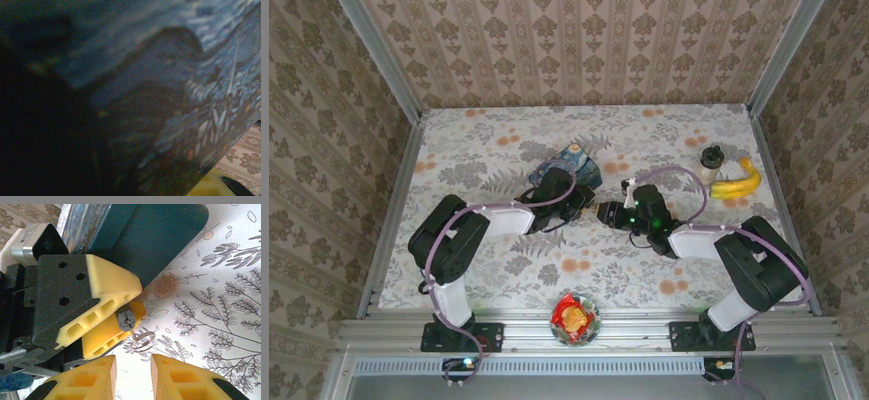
Ignoring left-right and up-down, how far ahead of the fingers along the approach axis is the tiny silver padlock @ 127,318? (in centimetres) Just the number.

2.6

So if I just push forward from here, do I pass within 3 cm of the tiny silver padlock @ 127,318? Reply YES or NO.

YES

